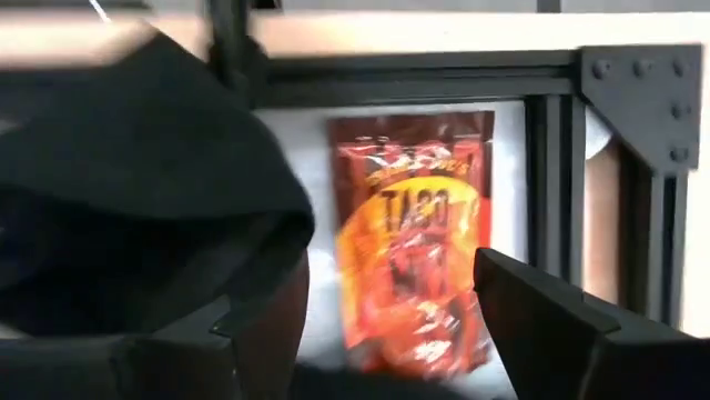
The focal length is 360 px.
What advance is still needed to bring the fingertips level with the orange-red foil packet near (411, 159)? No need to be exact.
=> Approx. 8 cm.
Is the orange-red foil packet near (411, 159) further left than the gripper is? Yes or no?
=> no
